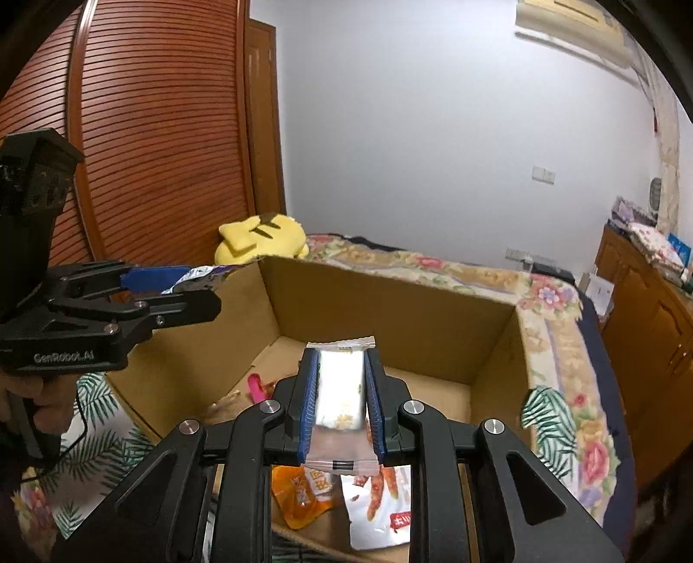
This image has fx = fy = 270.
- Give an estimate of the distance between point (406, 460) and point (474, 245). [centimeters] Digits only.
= 193.6
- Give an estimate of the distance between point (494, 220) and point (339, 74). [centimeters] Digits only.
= 147.4
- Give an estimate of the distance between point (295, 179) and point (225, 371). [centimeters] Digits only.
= 201.7
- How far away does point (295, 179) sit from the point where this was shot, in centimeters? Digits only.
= 203.3
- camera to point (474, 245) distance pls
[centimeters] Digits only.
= 171.8
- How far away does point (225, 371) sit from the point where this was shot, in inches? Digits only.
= 11.2
